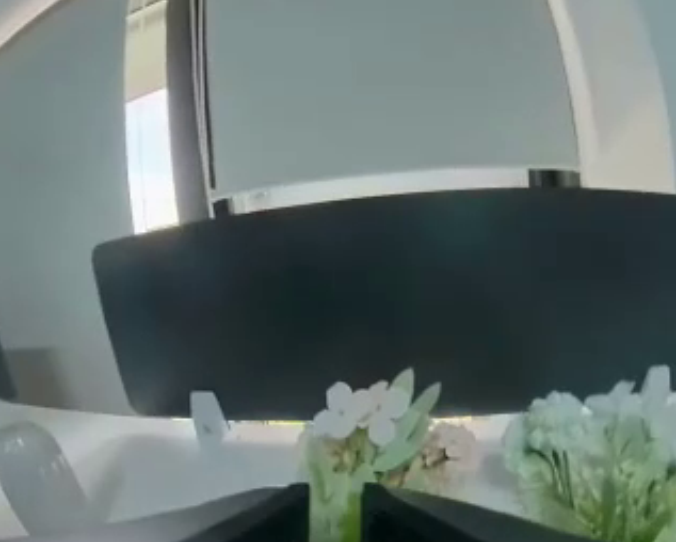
shallower of the sprig at (365, 427) and the spot at (116, 220)	the sprig at (365, 427)
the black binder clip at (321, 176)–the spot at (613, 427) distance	black binder clip not found
depth of the spot at (625, 493)	4.2 inches
